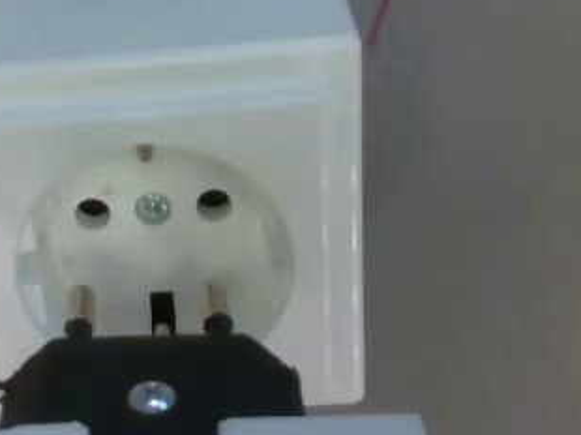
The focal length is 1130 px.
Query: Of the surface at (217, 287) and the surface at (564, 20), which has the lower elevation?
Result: It's the surface at (564, 20).
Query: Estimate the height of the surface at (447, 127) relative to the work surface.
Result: It's 0.0 cm up.
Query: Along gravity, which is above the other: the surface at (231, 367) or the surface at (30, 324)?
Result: It's the surface at (231, 367).
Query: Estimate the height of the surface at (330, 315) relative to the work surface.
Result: Its height is 5.0 cm.
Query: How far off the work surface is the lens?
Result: It's 18.9 cm up.
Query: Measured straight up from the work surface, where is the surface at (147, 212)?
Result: It's 3.5 cm up.
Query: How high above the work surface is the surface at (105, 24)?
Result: It's 3.5 cm up.
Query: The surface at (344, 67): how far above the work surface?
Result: It's 4.9 cm up.
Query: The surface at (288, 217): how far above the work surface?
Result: Its height is 5.1 cm.
